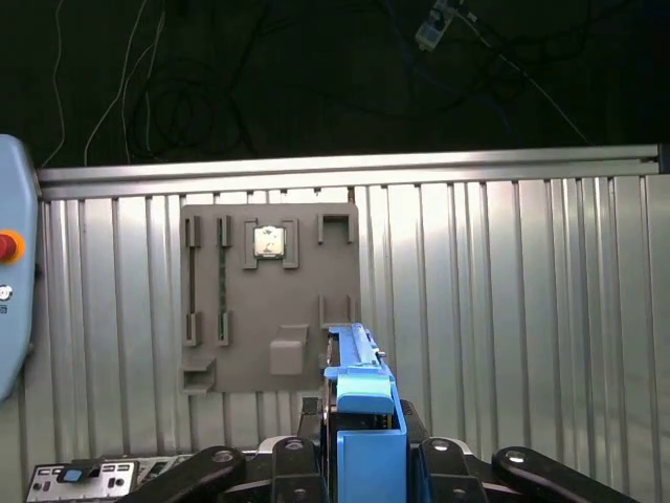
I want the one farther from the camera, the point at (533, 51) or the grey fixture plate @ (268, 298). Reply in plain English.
I'd go with the point at (533, 51).

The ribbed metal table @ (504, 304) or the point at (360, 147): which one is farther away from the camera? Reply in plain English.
The point at (360, 147) is the farther one.

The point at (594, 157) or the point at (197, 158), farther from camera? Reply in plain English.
That's the point at (197, 158).

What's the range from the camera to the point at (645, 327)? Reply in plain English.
The depth is 0.50 m.

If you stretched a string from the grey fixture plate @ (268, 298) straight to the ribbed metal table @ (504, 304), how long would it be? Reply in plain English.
Roughly 0.28 m in a straight line.

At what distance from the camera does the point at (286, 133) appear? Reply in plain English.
About 1.33 m from the camera.

